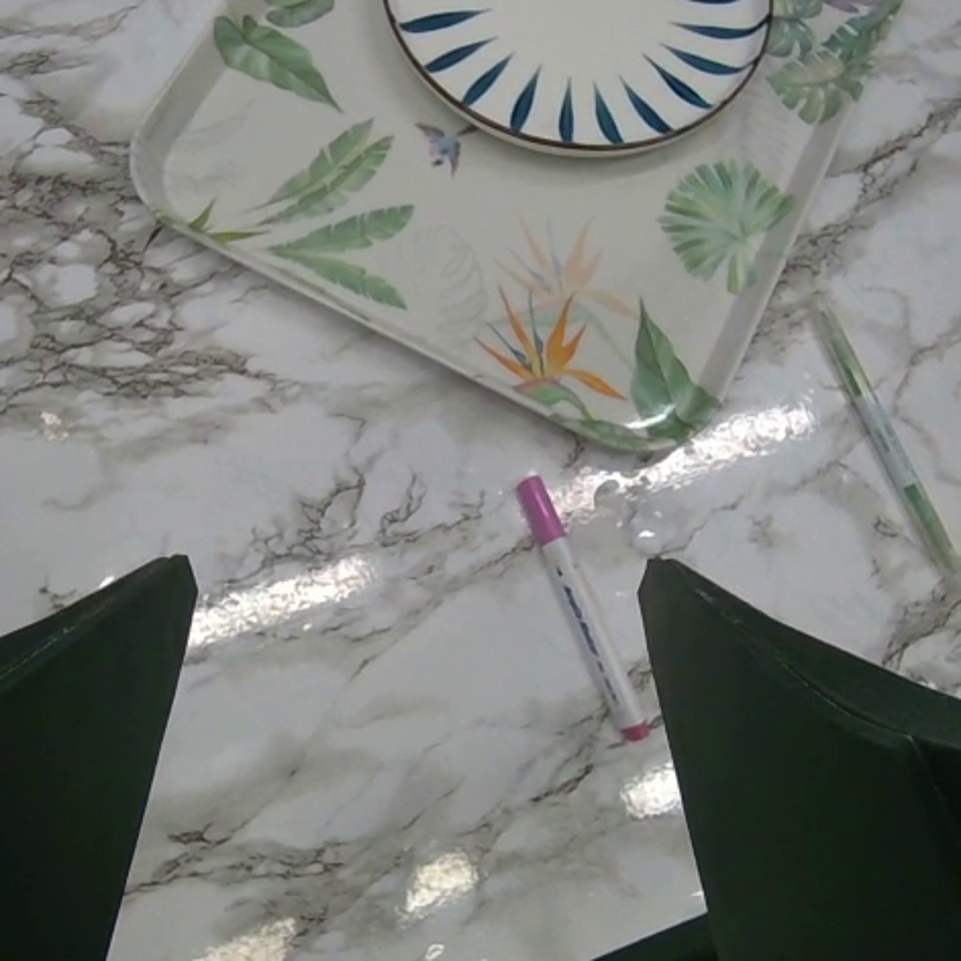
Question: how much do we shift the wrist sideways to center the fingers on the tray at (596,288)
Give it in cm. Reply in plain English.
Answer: Measured left/right from the fingertips, the tray at (596,288) sits 7.8 cm to the right.

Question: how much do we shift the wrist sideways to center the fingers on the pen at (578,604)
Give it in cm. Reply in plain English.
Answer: Measured left/right from the fingertips, the pen at (578,604) sits 6.3 cm to the right.

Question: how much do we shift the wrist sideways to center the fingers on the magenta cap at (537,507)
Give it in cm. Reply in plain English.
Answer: Measured left/right from the fingertips, the magenta cap at (537,507) sits 4.6 cm to the right.

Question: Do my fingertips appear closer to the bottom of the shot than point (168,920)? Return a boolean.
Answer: False.

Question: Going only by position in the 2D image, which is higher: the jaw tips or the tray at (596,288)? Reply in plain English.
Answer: In the 2D image, the tray at (596,288) appears higher than the jaw tips.

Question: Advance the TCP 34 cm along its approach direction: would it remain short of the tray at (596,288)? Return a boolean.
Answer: false

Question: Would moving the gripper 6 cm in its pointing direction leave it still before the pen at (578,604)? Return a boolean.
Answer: true

